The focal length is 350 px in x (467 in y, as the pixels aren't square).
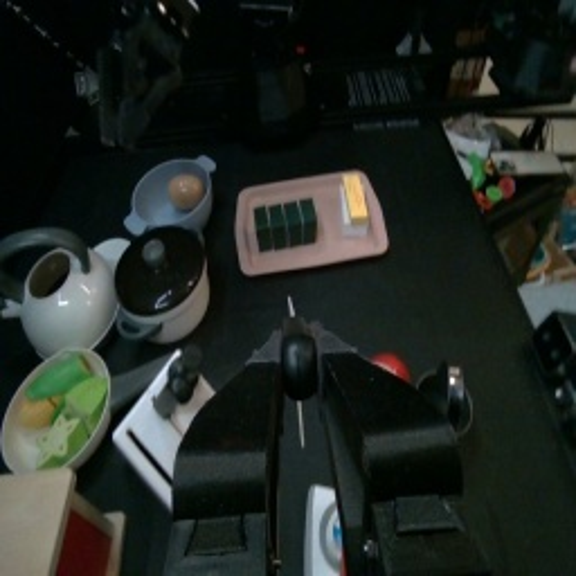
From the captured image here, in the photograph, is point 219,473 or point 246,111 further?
point 246,111

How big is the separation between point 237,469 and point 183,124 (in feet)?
2.30

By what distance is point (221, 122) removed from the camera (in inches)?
26.48

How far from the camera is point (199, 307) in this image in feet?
1.45

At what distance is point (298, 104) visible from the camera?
637mm

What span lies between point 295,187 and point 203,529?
53.1 centimetres

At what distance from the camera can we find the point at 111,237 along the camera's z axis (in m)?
0.55

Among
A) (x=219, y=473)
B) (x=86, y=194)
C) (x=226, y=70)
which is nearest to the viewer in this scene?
(x=219, y=473)

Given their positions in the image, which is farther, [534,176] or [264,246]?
[534,176]

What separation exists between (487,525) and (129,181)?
2.077ft

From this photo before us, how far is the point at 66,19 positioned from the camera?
0.71 meters

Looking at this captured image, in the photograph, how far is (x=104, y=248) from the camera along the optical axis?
0.53 m

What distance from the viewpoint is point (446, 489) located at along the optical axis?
2.81 inches

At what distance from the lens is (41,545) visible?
24.5 cm

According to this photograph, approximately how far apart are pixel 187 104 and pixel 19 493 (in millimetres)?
619

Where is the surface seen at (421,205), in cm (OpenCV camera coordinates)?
(20.6, -9.9, 54.5)

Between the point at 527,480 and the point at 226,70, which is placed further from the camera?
the point at 226,70

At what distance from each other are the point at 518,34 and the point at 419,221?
1.262 ft

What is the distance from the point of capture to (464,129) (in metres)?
0.88

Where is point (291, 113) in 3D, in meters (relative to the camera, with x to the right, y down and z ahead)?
(0.005, -0.240, 0.633)

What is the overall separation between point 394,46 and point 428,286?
505mm

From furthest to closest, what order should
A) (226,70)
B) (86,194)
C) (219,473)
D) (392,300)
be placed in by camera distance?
(226,70), (86,194), (392,300), (219,473)

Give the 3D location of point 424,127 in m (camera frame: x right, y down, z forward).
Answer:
(0.249, -0.227, 0.646)
